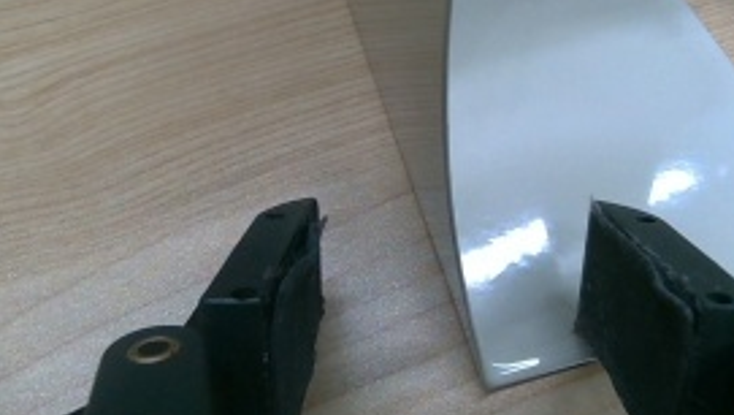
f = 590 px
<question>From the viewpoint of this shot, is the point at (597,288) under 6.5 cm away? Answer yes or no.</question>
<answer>No.</answer>
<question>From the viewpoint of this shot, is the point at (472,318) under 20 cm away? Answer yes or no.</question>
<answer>Yes.</answer>
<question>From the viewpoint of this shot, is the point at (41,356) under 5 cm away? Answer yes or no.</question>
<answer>No.</answer>
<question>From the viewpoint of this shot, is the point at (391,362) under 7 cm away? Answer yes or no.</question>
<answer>No.</answer>
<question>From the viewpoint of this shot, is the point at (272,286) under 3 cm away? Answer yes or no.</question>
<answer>No.</answer>
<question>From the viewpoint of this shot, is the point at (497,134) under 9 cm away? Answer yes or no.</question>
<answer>No.</answer>
